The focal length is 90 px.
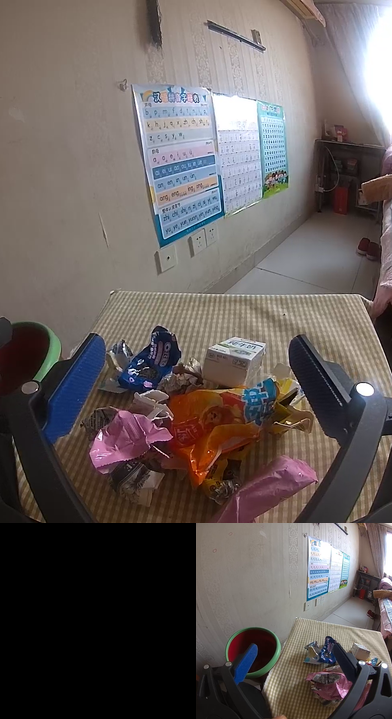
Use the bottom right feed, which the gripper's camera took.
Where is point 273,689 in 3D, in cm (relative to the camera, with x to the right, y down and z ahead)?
(-6.2, 20.8, 21.8)

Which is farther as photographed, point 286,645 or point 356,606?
point 356,606

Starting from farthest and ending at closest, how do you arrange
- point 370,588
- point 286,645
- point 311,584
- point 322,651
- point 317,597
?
point 370,588 > point 317,597 > point 311,584 > point 286,645 > point 322,651

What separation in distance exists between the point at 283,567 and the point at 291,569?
7.7 cm

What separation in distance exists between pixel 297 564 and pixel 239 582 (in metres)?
0.407

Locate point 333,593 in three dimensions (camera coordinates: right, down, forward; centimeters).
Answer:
(54.2, -37.7, 116.2)

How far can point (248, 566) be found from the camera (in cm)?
37.5

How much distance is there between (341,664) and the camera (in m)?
0.079

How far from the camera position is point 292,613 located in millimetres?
782

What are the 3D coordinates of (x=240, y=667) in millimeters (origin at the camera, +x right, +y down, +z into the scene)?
(-49, 43, 67)

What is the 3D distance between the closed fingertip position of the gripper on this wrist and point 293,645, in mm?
250

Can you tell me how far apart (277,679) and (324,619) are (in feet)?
3.743

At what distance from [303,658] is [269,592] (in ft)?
1.393

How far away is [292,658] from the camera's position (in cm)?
32.5

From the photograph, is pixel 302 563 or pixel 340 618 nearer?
pixel 302 563

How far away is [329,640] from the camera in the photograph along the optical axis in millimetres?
339

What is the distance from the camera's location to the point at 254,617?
21.38 inches

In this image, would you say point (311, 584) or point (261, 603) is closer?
point (261, 603)

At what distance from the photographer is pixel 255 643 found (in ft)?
1.484

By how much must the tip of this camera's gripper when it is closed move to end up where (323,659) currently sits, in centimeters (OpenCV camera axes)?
(9.7, 10.1, 15.0)

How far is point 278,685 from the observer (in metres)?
0.238

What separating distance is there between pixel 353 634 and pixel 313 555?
26.33 inches

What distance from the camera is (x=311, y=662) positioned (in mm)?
289

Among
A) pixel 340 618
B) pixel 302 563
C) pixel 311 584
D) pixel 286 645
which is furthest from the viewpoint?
pixel 340 618

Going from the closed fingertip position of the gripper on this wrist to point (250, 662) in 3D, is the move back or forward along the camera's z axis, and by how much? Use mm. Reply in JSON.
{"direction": "back", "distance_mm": 45}

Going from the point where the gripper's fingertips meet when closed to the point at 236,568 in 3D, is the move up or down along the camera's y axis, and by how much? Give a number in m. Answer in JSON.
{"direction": "up", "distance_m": 0.284}

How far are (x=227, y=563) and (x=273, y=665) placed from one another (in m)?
0.483
